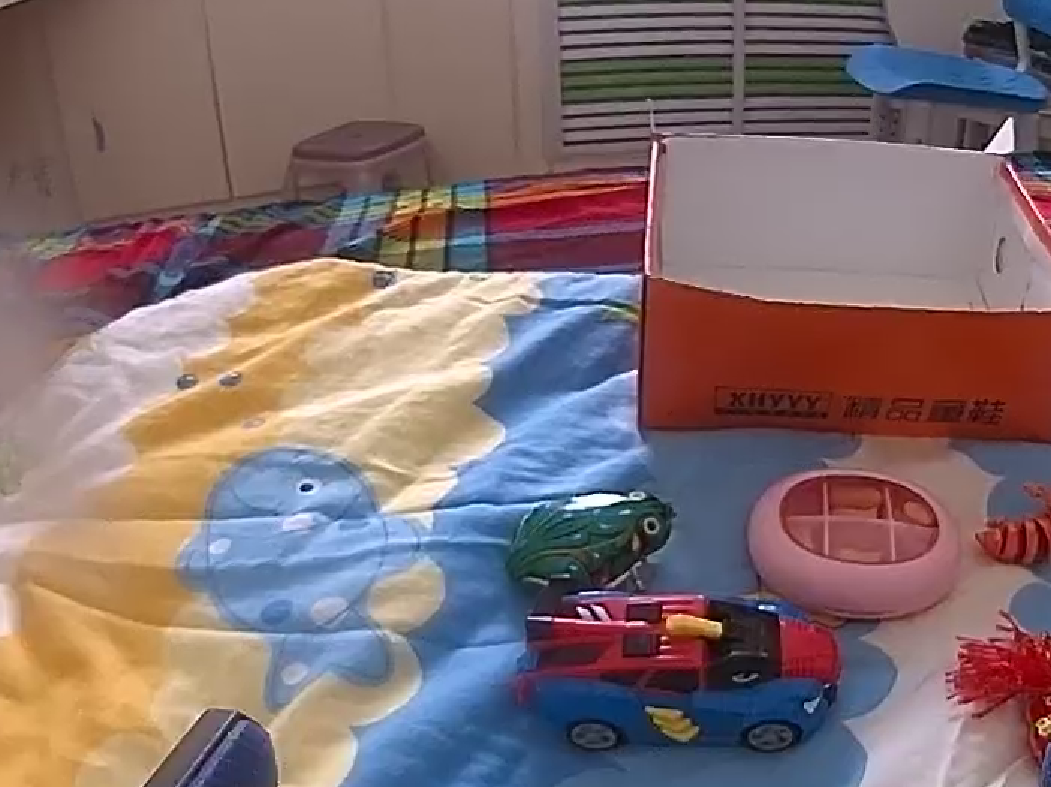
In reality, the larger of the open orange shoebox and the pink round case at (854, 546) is the open orange shoebox.
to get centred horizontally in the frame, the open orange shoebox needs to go left.
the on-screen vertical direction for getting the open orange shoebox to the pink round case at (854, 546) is down
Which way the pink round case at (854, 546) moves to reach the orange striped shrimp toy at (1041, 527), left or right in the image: right.
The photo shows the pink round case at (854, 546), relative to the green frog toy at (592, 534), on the right.
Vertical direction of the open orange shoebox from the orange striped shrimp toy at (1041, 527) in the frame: up
